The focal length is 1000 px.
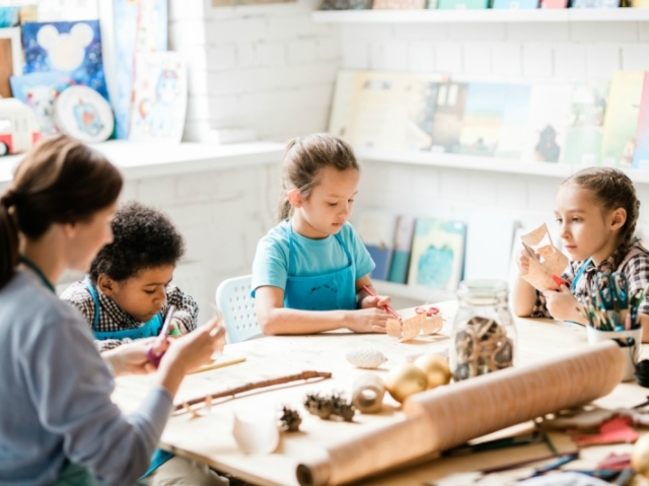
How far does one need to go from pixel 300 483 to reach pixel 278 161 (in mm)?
2710

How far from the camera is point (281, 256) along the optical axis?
2.63m

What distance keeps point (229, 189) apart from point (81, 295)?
1.81 metres

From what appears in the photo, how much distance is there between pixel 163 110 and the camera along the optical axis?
13.7 feet

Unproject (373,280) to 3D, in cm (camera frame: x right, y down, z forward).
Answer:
(21, 16, 436)

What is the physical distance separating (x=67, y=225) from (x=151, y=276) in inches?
28.4

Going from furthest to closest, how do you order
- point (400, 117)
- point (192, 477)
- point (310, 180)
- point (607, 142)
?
point (400, 117) → point (607, 142) → point (310, 180) → point (192, 477)

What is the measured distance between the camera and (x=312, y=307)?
2684 mm

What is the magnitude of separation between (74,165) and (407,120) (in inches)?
108

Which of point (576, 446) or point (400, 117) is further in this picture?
point (400, 117)

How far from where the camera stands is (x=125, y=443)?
1540 mm

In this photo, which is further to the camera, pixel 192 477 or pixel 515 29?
pixel 515 29

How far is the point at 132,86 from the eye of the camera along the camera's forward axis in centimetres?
424

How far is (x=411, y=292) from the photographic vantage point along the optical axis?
4.25 metres

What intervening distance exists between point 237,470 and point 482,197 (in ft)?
8.77

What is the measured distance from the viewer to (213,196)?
3.99 meters

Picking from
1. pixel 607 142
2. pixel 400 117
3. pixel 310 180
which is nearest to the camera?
pixel 310 180

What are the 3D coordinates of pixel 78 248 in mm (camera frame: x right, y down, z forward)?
(-396, 8, 1612)

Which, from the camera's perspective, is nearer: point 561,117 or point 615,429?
point 615,429

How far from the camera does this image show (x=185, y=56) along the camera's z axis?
13.5 feet

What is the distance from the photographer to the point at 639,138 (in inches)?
137

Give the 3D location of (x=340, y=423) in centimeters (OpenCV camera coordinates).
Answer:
(3, 32, 177)

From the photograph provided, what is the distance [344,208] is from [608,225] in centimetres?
67
